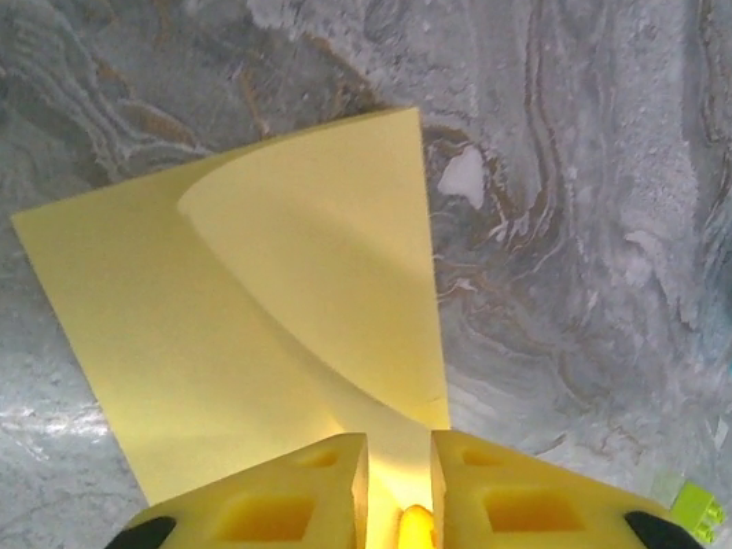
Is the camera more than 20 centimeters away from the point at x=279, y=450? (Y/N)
N.
